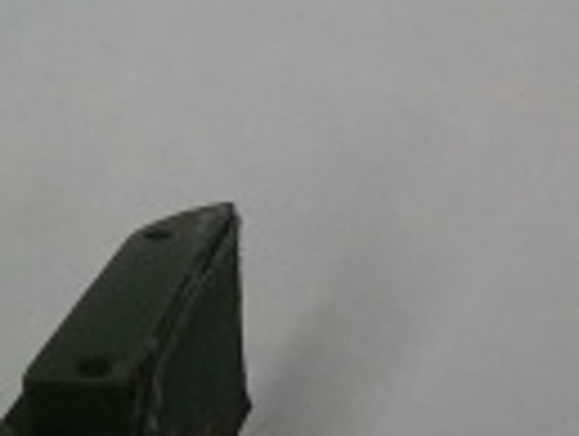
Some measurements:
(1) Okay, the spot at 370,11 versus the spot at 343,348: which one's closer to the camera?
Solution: The spot at 343,348.
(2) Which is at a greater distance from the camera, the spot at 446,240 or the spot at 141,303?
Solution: The spot at 446,240.
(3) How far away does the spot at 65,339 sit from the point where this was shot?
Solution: 0.080 meters.
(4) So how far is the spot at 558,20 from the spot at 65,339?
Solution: 0.133 meters.
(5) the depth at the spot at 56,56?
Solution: 0.165 meters.
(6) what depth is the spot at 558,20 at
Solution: 0.183 meters.
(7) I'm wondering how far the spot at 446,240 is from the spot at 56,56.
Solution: 0.071 meters.
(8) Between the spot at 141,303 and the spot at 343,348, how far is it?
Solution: 0.073 meters.
